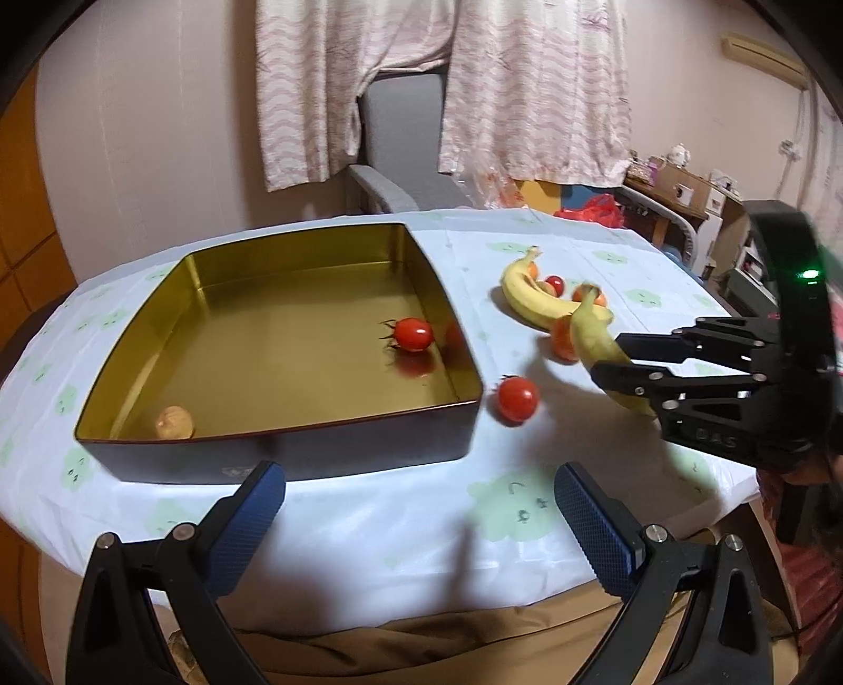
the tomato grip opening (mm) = 33
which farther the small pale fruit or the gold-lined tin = gold-lined tin
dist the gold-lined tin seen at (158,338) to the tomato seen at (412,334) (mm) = 260
